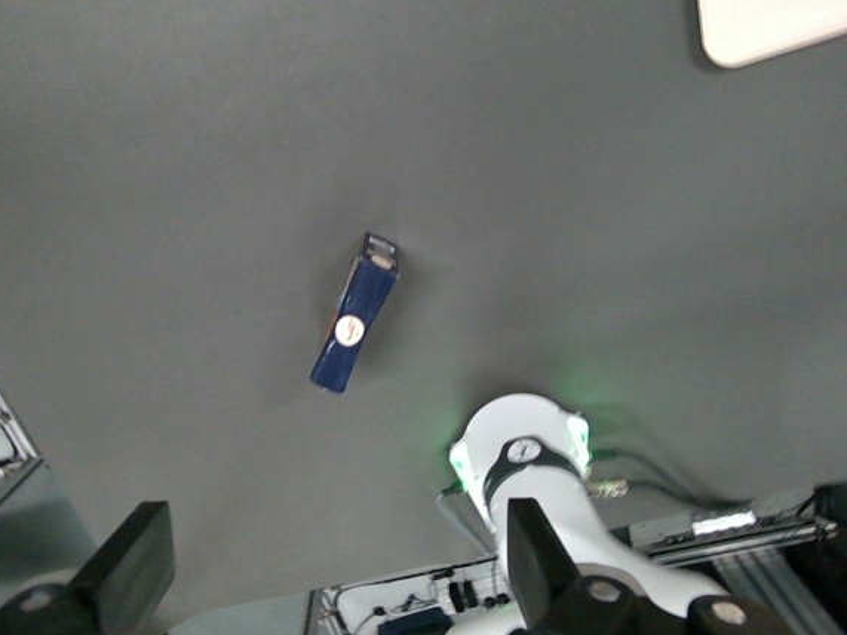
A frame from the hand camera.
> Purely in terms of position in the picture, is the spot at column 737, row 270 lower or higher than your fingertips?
higher
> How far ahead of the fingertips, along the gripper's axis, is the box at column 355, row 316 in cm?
44.7 cm
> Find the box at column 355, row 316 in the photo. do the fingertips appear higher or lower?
lower
